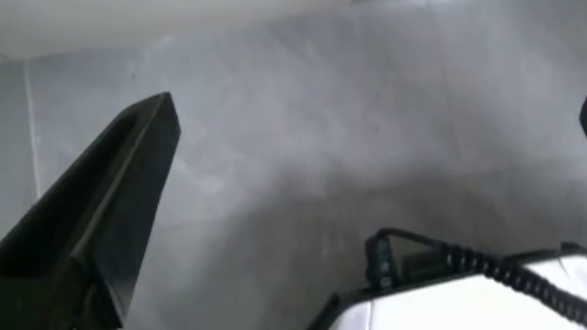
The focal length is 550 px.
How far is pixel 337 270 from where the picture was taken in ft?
2.32

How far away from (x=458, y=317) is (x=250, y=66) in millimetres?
413

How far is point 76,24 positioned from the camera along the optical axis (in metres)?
0.57

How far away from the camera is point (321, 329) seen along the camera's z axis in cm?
49.2

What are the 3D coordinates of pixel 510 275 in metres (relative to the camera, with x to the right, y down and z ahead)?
(0.186, 0.095, 0.460)

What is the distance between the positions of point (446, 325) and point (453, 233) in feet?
0.82

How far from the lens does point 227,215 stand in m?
0.71

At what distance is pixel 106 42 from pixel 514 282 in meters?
0.50

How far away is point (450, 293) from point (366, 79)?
13.46 inches

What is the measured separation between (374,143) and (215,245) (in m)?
0.24

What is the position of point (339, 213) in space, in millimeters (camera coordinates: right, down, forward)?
(60, 62, 710)

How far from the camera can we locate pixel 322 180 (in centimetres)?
71.4

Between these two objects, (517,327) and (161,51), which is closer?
(517,327)

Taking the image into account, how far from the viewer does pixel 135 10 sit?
1.827ft

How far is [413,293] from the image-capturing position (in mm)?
465

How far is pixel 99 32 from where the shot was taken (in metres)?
0.60

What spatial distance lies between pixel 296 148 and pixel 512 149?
0.950 ft

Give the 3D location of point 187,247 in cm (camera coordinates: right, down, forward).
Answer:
(-13.4, 10.3, 71.5)

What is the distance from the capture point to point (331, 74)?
71.9 cm

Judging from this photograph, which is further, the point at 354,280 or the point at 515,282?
the point at 354,280

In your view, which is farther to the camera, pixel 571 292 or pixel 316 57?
pixel 316 57
